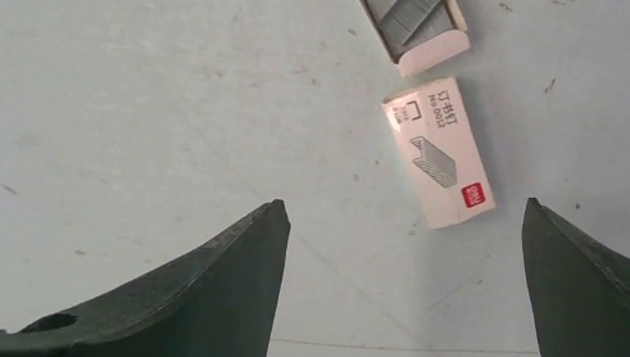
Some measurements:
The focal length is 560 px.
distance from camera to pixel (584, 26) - 20.9 cm
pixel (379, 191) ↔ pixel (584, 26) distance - 10.9 cm
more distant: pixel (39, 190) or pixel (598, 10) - pixel (39, 190)
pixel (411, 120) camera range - 20.6 cm
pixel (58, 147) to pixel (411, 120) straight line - 14.5 cm
